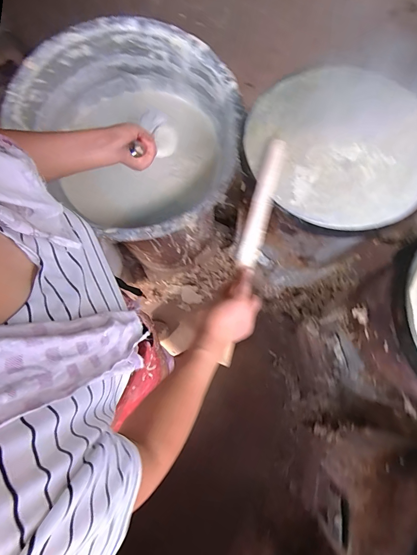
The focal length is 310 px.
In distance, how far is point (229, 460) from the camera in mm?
1263

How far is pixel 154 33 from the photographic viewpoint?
2.547 ft

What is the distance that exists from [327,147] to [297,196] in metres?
0.12

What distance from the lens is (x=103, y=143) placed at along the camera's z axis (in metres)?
0.46

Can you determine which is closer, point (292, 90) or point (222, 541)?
point (292, 90)

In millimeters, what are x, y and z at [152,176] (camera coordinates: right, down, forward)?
(-152, -271, 840)

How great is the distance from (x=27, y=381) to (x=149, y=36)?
0.90 m

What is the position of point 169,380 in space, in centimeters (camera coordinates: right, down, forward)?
(-5.2, 13.6, 41.2)

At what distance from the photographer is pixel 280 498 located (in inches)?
43.67

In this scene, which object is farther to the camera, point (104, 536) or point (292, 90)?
point (292, 90)

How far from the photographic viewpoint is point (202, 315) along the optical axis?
1.35 metres

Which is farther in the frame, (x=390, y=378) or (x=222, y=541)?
(x=222, y=541)

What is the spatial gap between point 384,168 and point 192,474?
1.29 metres

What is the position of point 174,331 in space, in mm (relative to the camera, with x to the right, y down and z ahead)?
(-146, 233, 1328)

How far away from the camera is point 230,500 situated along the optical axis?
1.17m

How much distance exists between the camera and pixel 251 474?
1.20 meters

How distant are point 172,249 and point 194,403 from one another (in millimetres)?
671

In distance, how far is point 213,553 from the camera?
1065 mm

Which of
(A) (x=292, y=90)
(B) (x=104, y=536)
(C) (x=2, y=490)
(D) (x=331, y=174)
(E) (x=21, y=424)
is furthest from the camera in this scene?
(A) (x=292, y=90)

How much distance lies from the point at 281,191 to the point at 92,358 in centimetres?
46.1

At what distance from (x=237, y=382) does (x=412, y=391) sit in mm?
856

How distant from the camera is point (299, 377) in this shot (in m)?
1.24

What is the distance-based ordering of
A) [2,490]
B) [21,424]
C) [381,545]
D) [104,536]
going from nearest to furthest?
[2,490]
[21,424]
[104,536]
[381,545]
